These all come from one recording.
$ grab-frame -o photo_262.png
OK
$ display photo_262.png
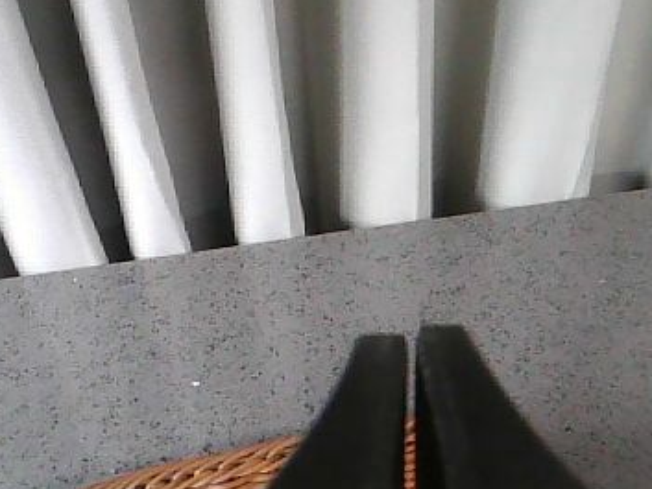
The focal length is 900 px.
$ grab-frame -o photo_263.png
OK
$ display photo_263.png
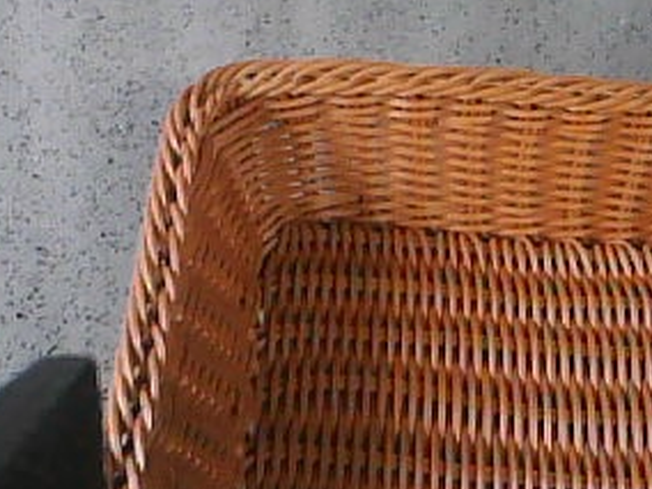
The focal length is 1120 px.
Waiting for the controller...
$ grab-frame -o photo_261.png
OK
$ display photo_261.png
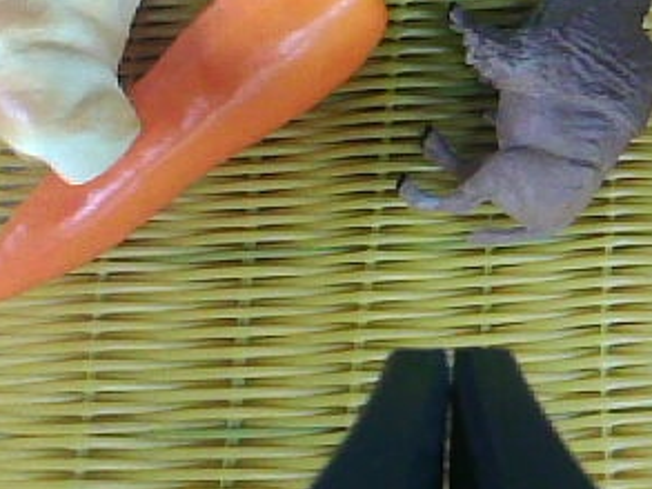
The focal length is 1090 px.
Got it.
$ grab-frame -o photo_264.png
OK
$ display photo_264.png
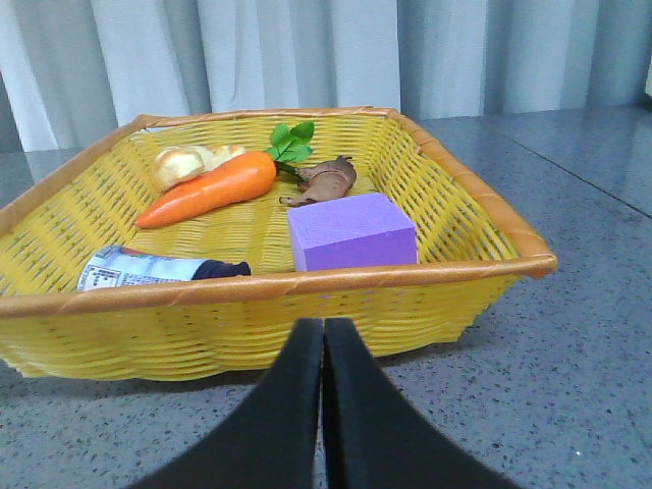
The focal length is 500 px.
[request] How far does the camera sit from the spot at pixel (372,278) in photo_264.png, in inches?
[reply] Around 8.4 in.
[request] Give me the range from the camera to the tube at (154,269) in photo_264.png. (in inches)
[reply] Around 10.4 in.
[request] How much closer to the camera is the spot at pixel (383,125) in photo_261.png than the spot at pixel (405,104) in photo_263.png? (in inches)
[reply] 3.6 in.
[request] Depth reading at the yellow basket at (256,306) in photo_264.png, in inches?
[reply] Around 8.6 in.
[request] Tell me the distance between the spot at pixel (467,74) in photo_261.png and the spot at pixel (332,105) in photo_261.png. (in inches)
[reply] Around 1.6 in.
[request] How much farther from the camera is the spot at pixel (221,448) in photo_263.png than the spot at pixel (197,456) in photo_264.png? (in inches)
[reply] 12.1 in.
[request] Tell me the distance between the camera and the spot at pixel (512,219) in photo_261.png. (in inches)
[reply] Around 11.7 in.
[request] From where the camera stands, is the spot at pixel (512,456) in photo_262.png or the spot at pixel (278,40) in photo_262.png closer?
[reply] The spot at pixel (512,456) in photo_262.png.
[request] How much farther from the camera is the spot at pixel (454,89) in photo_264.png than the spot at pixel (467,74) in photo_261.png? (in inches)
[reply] 16.4 in.
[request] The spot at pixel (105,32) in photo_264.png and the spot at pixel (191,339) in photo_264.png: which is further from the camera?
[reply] The spot at pixel (105,32) in photo_264.png.
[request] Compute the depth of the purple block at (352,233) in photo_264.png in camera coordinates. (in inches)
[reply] Around 10.3 in.
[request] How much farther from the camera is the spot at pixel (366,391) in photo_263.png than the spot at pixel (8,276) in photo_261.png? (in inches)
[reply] 3.3 in.
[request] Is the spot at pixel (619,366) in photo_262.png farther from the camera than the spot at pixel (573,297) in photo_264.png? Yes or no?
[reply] Yes.
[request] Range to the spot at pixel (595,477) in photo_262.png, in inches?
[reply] Around 20.2 in.
